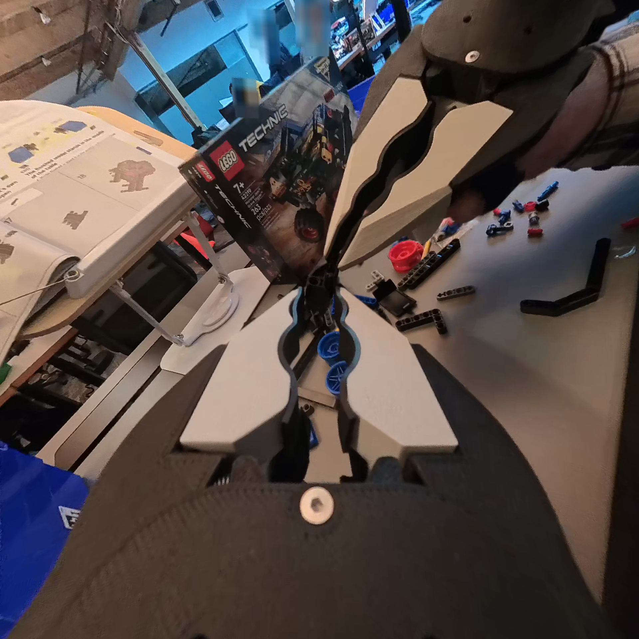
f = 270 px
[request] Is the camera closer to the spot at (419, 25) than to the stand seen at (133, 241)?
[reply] yes
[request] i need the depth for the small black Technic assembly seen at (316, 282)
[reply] 14.6cm
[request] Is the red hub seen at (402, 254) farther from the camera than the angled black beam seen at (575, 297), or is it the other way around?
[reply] the red hub
